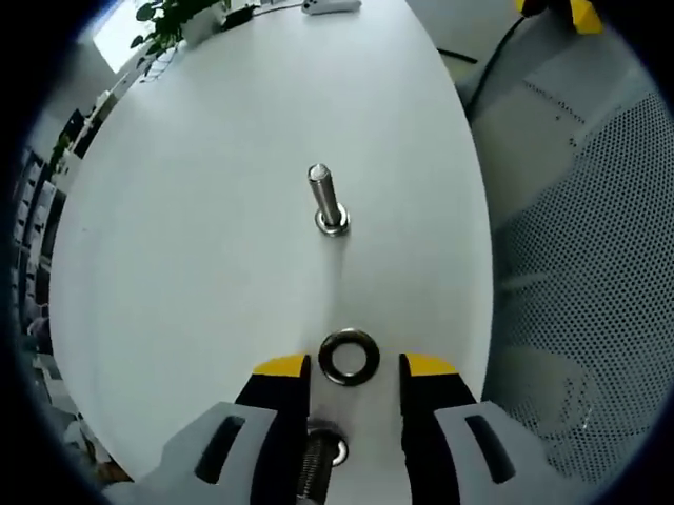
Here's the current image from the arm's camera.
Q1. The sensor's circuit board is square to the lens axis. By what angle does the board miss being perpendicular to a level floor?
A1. Around 75 deg

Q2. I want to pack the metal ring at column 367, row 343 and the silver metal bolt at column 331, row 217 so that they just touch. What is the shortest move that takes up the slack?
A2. Around 5.7 cm

